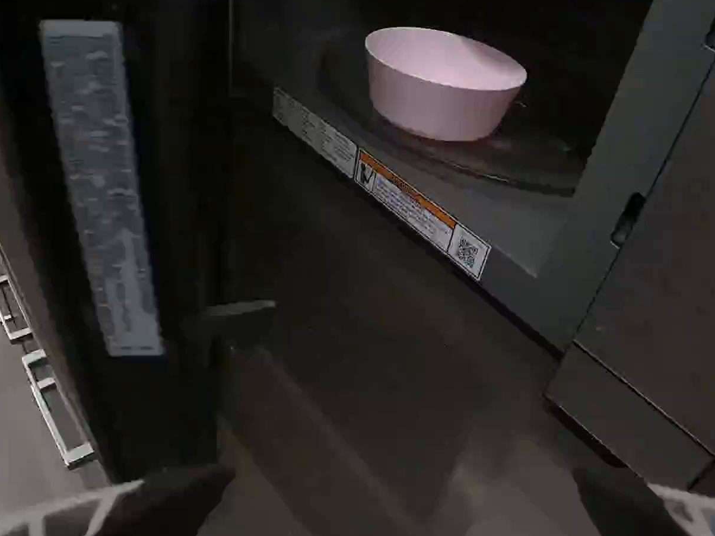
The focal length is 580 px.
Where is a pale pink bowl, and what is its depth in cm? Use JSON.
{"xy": [445, 87], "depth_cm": 36.9}
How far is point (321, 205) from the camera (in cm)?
43.2
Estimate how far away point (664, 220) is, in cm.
22.5
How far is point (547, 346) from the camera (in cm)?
35.8
